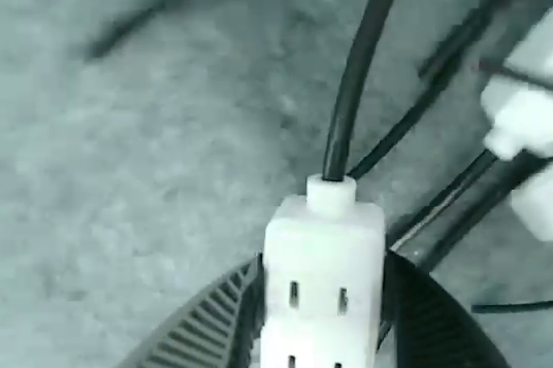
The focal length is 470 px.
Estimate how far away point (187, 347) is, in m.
0.090
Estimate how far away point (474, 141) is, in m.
0.165
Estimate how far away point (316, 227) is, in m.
0.111
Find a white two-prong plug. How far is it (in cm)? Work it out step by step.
Pixel: (324, 246)
Opposite edges: (266, 281), (381, 289)
Size in the image = √((381 - 266)² + (289 - 281)²) = 115 px
Physical size ≈ 2.8 cm
Depth = focal length · physical size / size in the image = 470 · 2.8 / 115 = 11.4 cm
